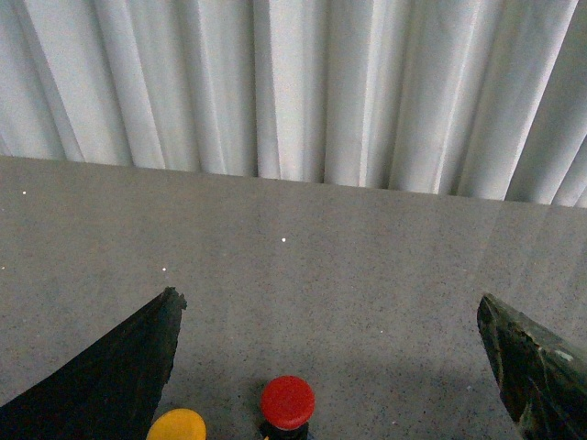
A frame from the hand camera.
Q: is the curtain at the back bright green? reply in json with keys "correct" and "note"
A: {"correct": false, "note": "the curtain is white or light grey, not green"}
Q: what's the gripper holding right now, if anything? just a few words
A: nothing, it's empty
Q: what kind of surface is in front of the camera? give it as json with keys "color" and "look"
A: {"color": "grey", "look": "flat and plain with a few small light specks"}
Q: Is the yellow button at (176, 426) further away from the camera than the spot at (45, 307)? True or false?
A: false
